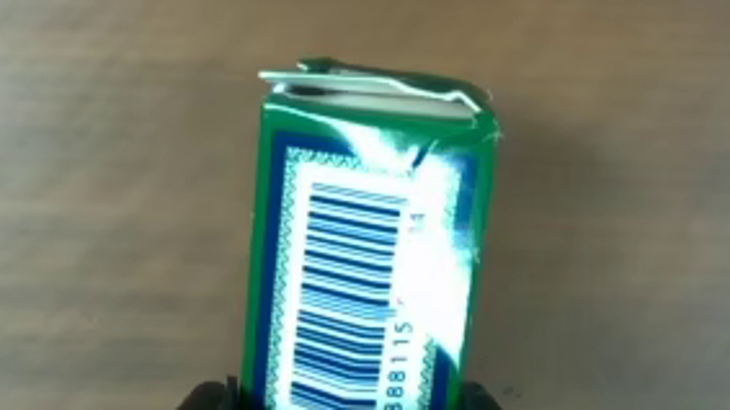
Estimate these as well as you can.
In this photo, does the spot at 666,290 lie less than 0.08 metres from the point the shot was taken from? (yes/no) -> No.
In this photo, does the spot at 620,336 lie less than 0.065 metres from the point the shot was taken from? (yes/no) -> No.
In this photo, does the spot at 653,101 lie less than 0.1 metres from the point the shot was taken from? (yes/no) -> No.
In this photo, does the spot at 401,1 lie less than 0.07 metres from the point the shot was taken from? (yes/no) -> No.
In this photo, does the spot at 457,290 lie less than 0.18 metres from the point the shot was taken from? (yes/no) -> Yes.
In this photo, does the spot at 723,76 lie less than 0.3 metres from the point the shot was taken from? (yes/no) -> Yes.
